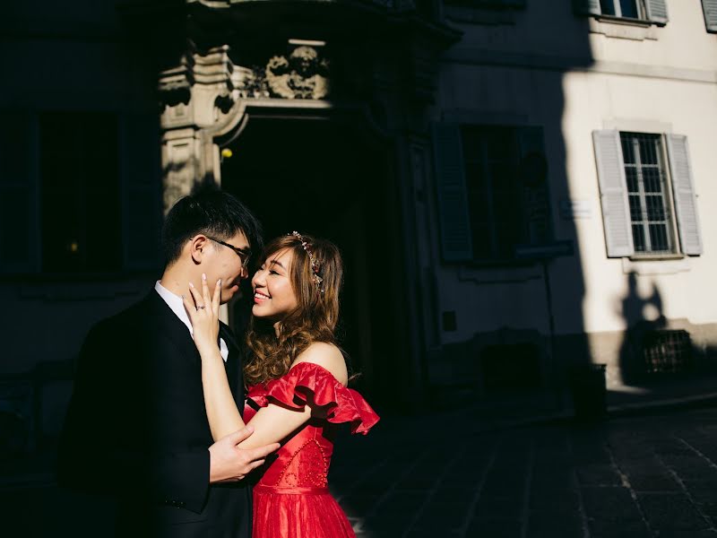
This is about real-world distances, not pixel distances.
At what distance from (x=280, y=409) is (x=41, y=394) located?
24.5ft

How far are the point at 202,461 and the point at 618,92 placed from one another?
11.6 metres

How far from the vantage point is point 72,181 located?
28.1 feet

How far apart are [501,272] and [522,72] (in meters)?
3.71

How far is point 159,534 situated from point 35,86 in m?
8.74

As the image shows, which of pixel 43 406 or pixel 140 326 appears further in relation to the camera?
pixel 43 406

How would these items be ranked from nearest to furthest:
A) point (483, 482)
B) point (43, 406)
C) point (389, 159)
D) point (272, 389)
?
point (272, 389) < point (483, 482) < point (43, 406) < point (389, 159)

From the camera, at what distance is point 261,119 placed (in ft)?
29.8

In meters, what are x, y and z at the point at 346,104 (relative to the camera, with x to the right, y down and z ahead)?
(-0.19, -2.61, 9.18)

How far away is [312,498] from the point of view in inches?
79.7

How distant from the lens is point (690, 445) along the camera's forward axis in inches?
221

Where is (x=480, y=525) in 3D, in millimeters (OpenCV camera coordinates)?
(790, 1657, 3732)

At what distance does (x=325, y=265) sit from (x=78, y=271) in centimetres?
734

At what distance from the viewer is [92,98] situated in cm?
853

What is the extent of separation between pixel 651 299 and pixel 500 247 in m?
3.10

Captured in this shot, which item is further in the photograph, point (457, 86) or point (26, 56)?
point (457, 86)

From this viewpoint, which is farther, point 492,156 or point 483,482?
point 492,156

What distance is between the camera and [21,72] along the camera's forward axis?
8.37 meters

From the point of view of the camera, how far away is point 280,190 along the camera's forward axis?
40.0 ft

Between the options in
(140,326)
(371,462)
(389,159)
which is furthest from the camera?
(389,159)

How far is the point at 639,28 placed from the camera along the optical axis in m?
11.3

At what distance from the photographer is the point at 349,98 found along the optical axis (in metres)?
9.28

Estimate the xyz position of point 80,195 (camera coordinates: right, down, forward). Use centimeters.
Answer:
(-409, -107, 851)
